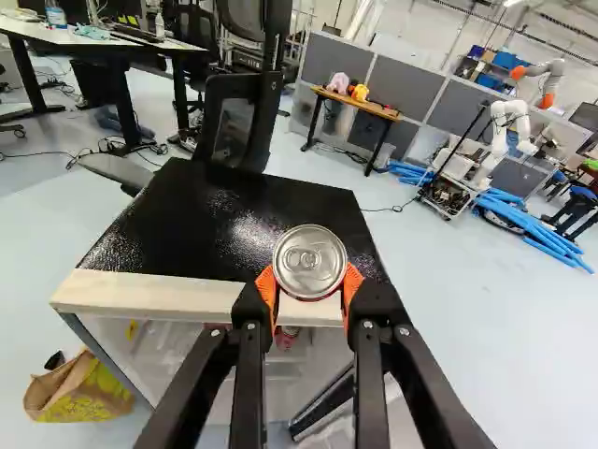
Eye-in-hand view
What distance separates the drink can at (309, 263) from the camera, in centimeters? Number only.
18.0
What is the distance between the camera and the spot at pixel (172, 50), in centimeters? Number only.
150.6
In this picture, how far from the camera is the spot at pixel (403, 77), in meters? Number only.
2.521
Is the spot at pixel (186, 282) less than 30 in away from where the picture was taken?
yes
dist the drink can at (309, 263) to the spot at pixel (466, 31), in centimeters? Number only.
790.3
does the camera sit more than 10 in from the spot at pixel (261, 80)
yes
